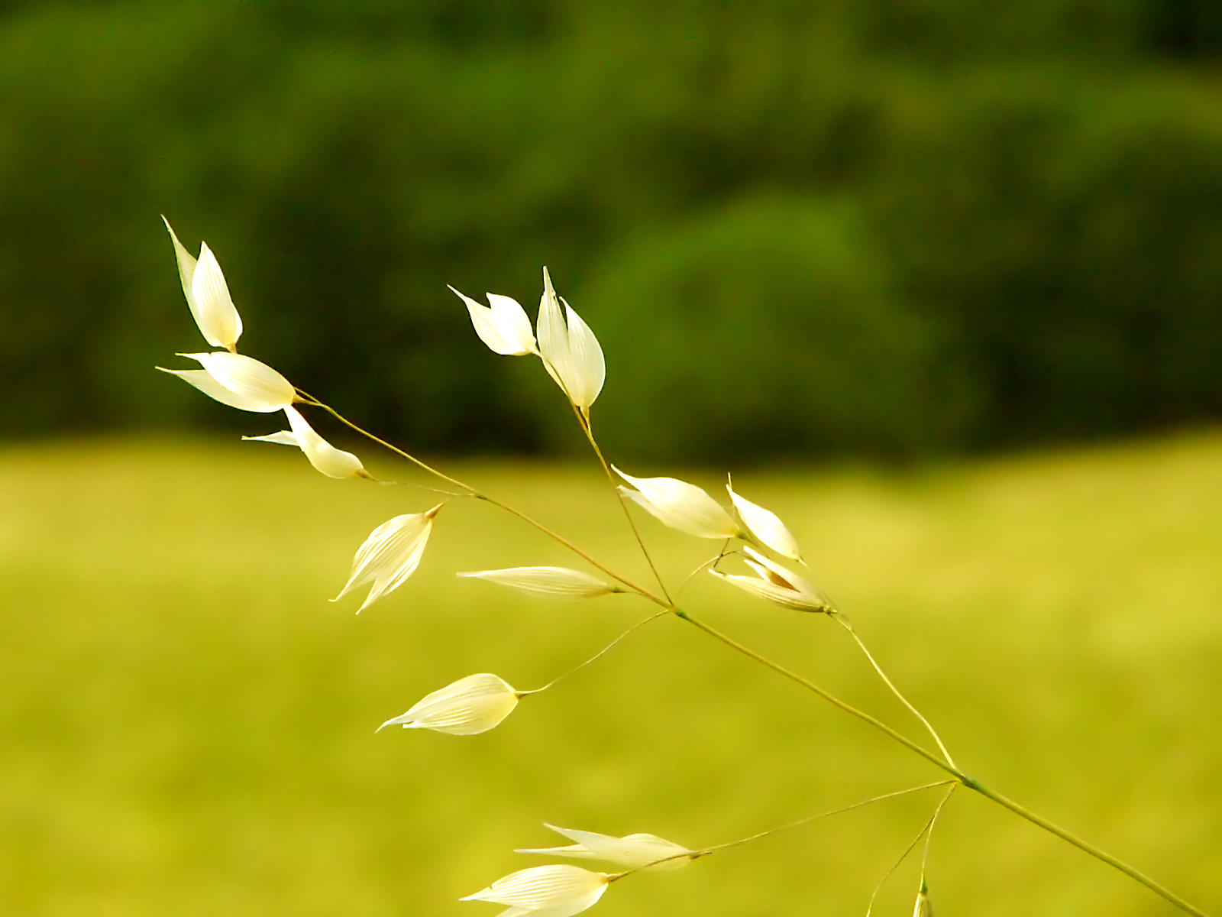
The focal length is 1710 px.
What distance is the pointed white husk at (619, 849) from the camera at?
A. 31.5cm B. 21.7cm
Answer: B.
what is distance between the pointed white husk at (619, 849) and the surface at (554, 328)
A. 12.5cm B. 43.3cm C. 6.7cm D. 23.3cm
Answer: C.
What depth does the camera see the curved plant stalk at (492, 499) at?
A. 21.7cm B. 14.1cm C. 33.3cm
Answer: A.
